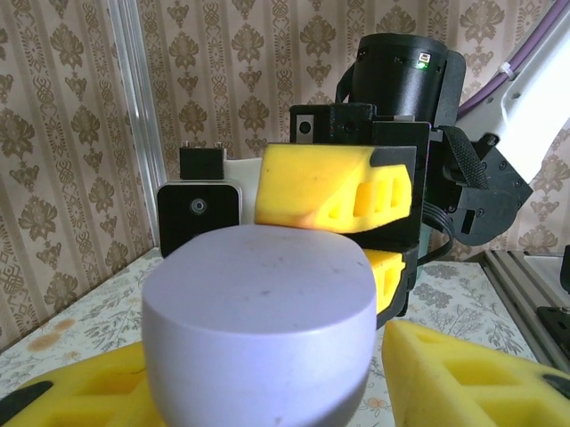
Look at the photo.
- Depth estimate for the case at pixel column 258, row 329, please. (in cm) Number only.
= 4.4
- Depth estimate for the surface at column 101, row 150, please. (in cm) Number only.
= 68.2
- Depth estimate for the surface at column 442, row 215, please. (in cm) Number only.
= 22.4
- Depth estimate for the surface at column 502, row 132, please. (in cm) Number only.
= 23.8
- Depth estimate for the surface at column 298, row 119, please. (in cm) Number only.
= 16.6
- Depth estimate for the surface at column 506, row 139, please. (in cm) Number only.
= 23.8
